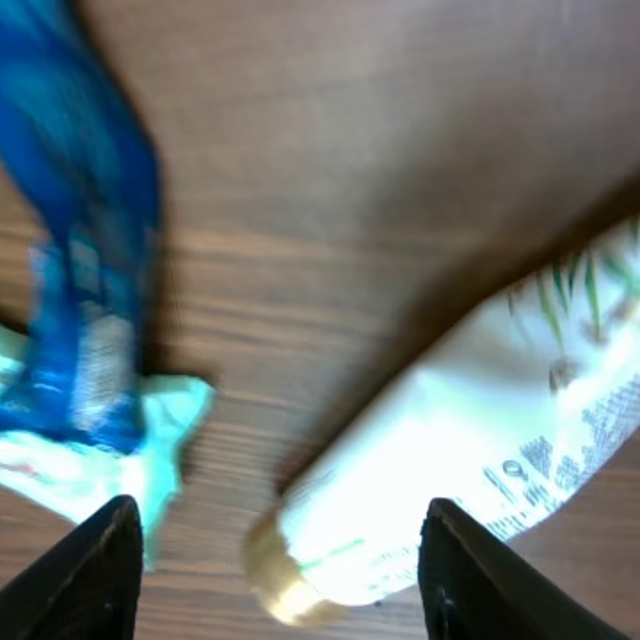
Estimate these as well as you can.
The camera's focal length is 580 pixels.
To point my fingers straight at the blue wrapper, up or down in my image?
Answer: Up
